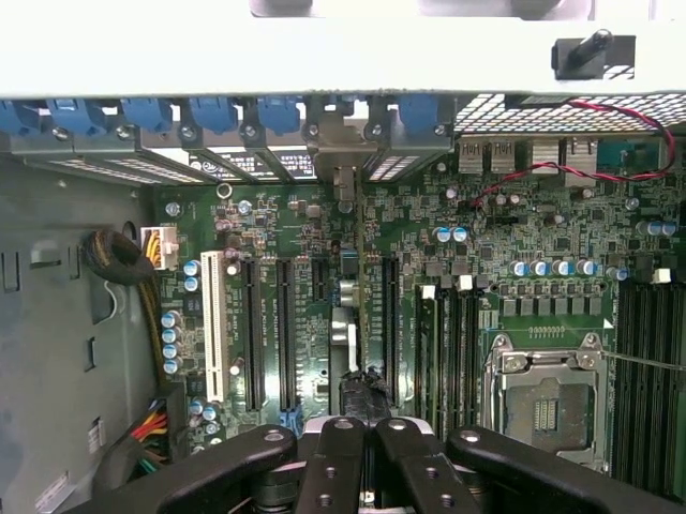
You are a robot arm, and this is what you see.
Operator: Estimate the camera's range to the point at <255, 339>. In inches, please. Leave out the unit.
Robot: 9.8
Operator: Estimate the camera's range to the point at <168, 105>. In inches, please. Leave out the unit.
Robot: 5.0
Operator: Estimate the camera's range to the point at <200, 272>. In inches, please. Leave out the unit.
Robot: 9.6
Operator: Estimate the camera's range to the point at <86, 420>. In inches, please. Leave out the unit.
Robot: 7.4
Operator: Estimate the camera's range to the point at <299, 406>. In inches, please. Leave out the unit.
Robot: 10.0
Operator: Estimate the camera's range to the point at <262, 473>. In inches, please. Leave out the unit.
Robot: 3.4
